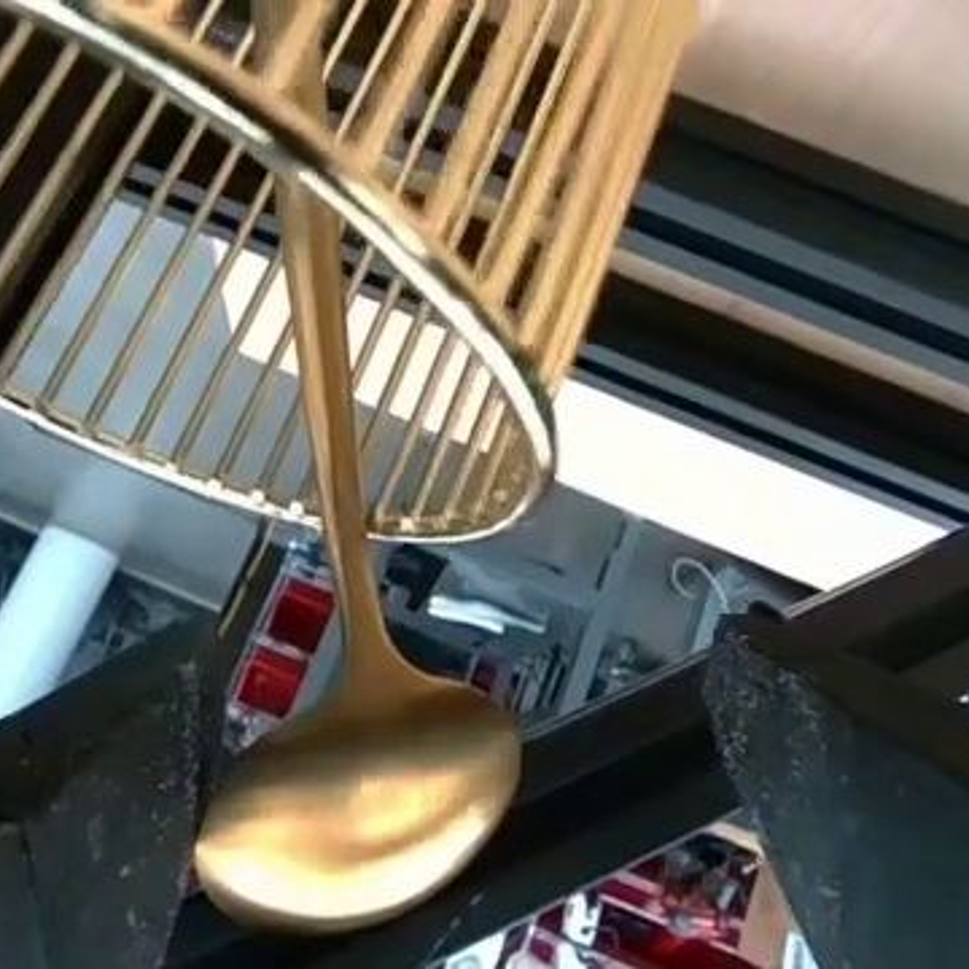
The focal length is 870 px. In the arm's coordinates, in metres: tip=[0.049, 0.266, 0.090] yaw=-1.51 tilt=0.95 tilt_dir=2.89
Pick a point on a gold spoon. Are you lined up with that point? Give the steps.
Gold spoon: at (359, 806)
Going straight down, the gripper lands at: (481, 639)
Gap right in the picture ≈ -0.006 m
Gap up in the picture ≈ 0.002 m
Picture right, in the arm's axes = (cos(yaw), sin(yaw)) = (cos(-1.51), sin(-1.51)) = (0.061, -0.998)
Picture up, in the arm's axes = (-sin(yaw), cos(yaw)) = (0.998, 0.061)
Move = gap right × picture right + gap up × picture up = -0.006 × (0.061, -0.998) + 0.002 × (0.998, 0.061) = (0.002, 0.006) m
Goal = tip + move = (0.049, 0.266) + (0.002, 0.006) = (0.051, 0.272) m
Distance to move = √(0.002² + 0.006²) = 0.006 m
Lined up (within 0.02 m)? 0.006 < 0.02, so yes
